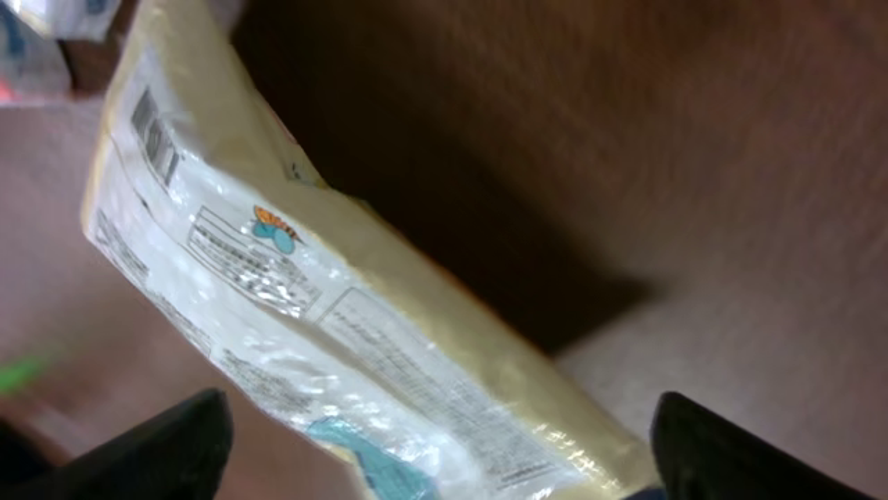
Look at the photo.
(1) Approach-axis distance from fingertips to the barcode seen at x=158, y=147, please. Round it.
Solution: 5 cm
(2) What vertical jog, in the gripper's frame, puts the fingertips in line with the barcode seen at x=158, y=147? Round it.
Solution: Up 5 cm
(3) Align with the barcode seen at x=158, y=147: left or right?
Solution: Left
